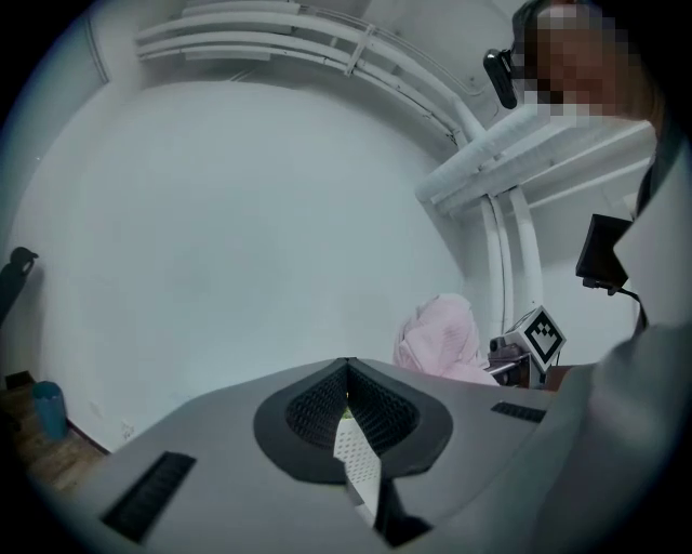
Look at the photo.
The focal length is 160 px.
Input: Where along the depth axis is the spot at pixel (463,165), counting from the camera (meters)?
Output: ~0.616 meters
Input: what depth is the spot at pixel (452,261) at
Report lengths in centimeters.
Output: ~103.3 centimeters
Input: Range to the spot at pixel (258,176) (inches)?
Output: ~22.8 inches
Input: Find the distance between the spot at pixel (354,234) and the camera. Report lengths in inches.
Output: ~28.8 inches
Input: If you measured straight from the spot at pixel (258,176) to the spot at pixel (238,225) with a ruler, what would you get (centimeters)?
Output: ~24.1 centimeters
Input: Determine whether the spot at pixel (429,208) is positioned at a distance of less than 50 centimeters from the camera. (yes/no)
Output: no
